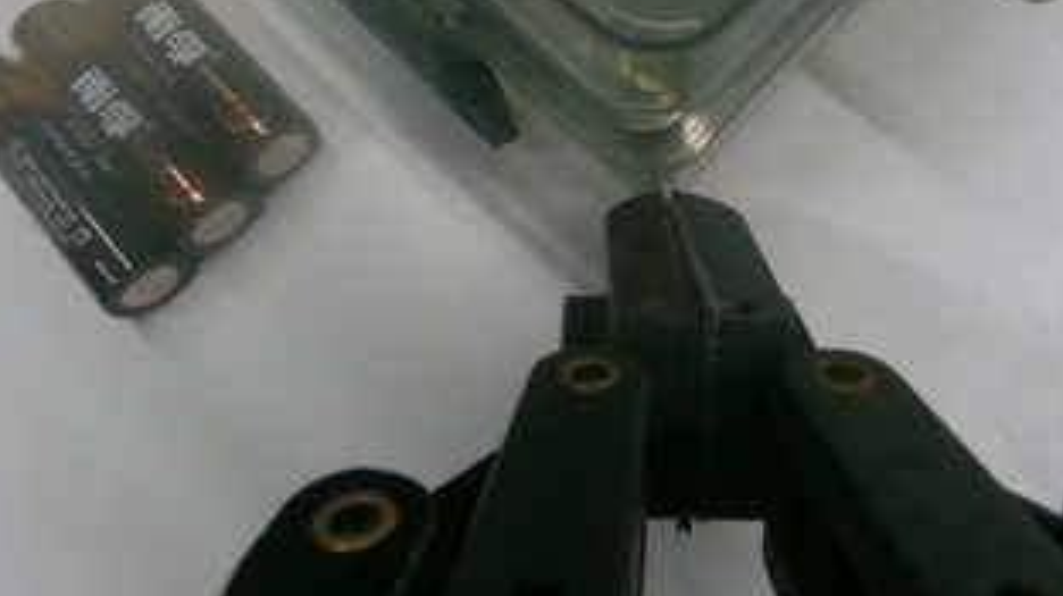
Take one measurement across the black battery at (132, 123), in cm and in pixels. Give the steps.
Real size ~ 5.1 cm
Edges: (32, 10), (233, 237)
Apparent size = sqrt((233 - 32)**2 + (237 - 10)**2) = 303 px
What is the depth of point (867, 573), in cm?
5.4
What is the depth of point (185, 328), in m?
0.122
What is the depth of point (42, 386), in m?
0.123
